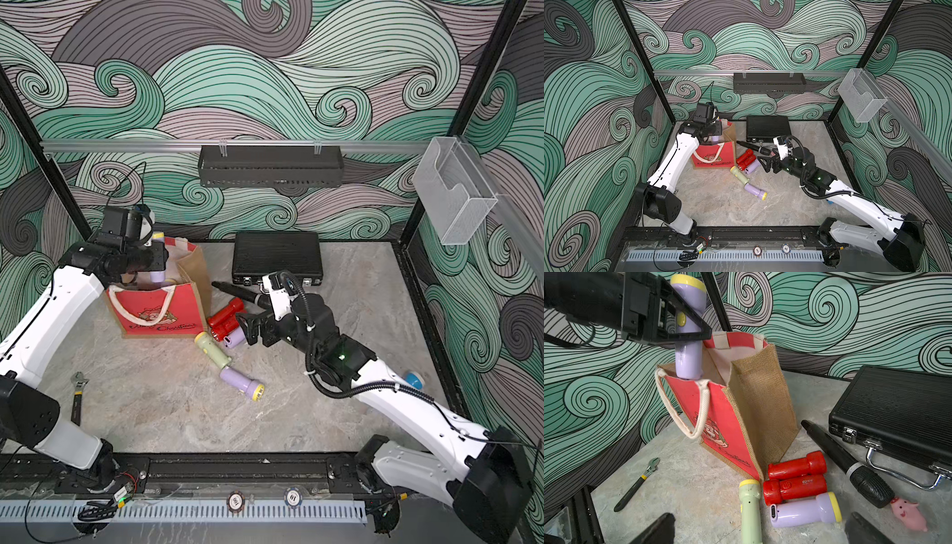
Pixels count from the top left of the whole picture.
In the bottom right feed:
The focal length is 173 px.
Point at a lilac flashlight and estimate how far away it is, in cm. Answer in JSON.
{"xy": [689, 360], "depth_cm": 26.4}
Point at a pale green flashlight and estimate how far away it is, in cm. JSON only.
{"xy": [750, 516], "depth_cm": 33.1}
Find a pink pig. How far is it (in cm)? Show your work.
Position in the image: (907, 511)
Edge pixels: (902, 522), (917, 507)
Size in the image = sqrt((917 - 902)^2 + (522 - 507)^2) = 21 px
Real size: about 3.1 cm
Depth = focal length * real size / size in the image = 173 * 3.1 / 21 = 25.5 cm
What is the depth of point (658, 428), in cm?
67.1
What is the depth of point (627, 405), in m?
0.58
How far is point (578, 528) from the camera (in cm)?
44.2
